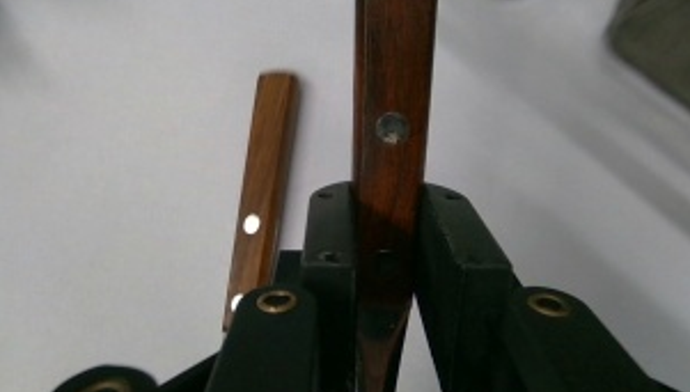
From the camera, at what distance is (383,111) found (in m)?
0.08

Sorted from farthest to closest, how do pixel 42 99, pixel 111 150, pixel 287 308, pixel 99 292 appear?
pixel 42 99
pixel 111 150
pixel 99 292
pixel 287 308

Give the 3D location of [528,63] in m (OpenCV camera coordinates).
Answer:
(0.065, -0.047, 0.177)

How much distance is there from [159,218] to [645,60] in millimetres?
179

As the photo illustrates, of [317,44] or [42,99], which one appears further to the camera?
[42,99]

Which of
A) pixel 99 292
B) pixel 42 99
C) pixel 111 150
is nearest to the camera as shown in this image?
pixel 99 292

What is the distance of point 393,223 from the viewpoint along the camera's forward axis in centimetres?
8.6

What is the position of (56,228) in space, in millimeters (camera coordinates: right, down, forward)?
(-121, 13, 205)

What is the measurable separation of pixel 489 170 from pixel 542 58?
1.82 inches

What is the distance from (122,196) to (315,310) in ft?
0.53

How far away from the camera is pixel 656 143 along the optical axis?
0.16 meters

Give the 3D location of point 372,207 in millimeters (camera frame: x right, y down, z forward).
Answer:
(5, 2, 85)

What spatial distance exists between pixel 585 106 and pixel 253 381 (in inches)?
6.07

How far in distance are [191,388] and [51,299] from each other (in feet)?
0.53

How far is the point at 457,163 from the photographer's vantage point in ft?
0.56

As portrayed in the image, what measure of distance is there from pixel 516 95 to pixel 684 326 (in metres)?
0.09

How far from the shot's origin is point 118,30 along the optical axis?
0.23m

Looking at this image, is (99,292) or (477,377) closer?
(477,377)

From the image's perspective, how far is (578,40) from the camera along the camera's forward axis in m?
0.18

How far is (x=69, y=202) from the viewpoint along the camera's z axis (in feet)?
0.68

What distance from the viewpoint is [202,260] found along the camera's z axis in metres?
0.18

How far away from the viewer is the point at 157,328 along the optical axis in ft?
0.59

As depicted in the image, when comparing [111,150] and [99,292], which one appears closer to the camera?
[99,292]
